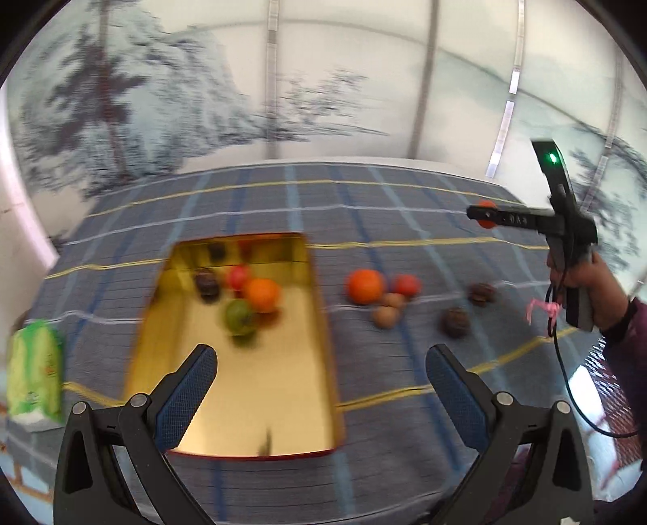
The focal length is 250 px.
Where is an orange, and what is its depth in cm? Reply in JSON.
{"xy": [261, 292], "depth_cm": 25.0}
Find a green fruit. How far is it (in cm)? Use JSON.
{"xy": [239, 314], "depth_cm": 22.8}
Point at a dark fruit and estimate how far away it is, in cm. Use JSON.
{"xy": [455, 321], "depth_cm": 24.7}
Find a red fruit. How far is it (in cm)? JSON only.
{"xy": [407, 285], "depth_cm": 27.7}
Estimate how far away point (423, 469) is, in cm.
15.5
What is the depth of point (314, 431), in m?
0.184
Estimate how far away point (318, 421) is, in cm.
19.1
